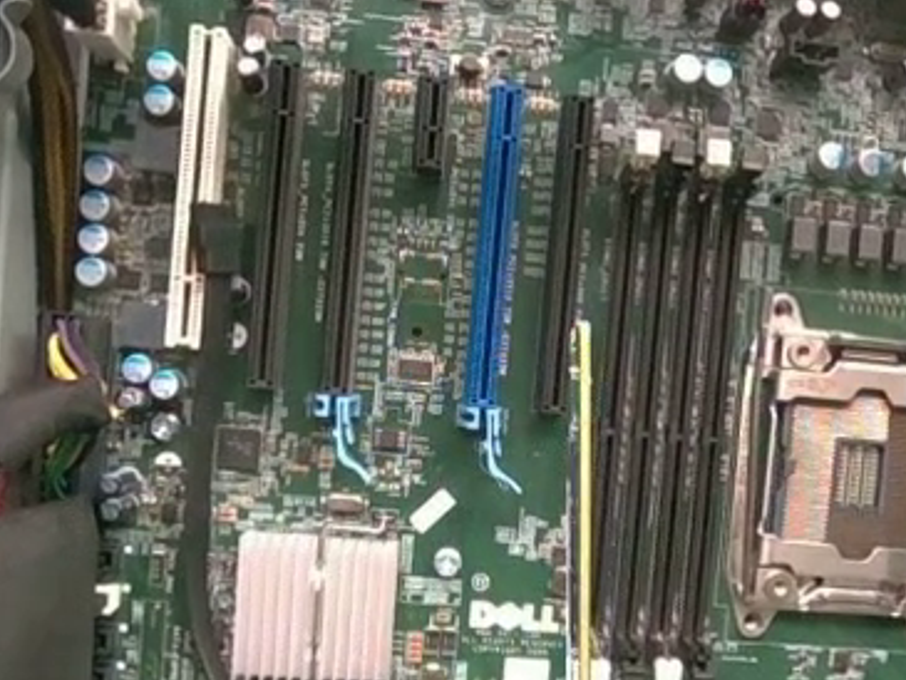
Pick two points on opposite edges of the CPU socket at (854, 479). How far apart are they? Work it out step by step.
Actual size ≈ 8.3 cm
Opposite edges: (845, 614), (865, 339)
Apparent size = √((865 - 845)² + (614 - 339)²) = 276 px
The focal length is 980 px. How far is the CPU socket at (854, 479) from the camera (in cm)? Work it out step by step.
Depth = focal length · actual size / apparent size = 980 · 8.3 / 276 = 29.5 cm
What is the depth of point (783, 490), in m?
0.291
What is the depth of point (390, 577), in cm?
27.7
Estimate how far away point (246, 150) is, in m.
0.272
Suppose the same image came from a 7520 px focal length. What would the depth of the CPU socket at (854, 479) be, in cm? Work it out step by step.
Depth = focal length · actual size / apparent size = 7520 · 8.3 / 276 = 226.1 cm
